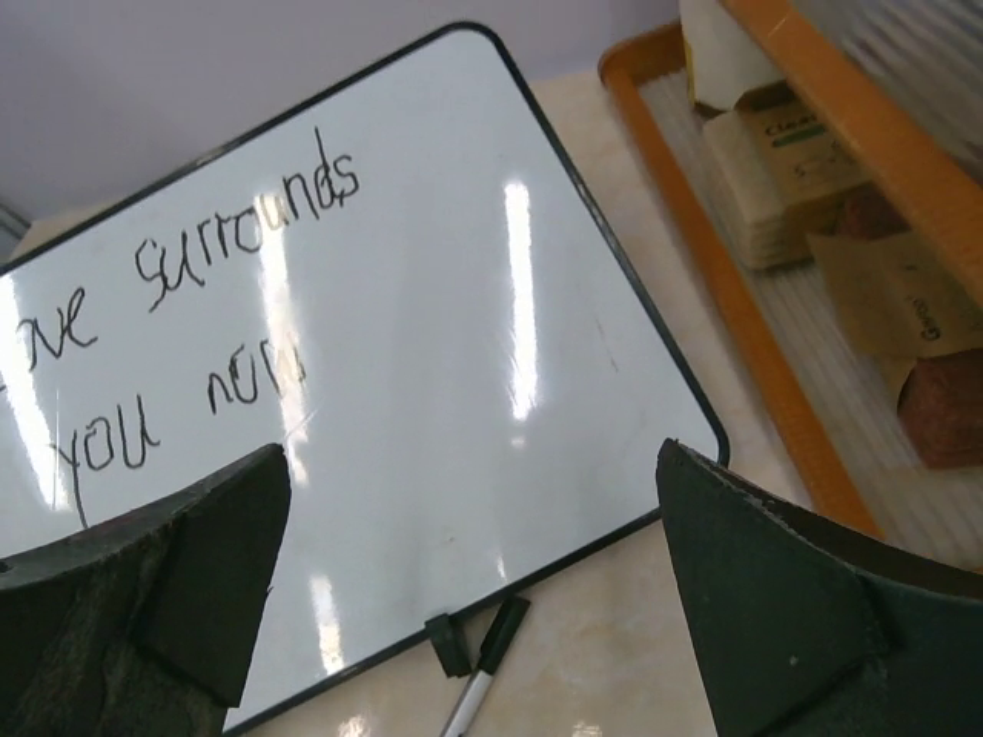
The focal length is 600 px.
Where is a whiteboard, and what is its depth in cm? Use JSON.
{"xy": [387, 287], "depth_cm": 33.2}
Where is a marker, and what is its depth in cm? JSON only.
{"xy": [510, 614], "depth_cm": 32.9}
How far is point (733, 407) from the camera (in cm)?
35.8
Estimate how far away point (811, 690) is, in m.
0.082
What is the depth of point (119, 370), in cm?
33.9
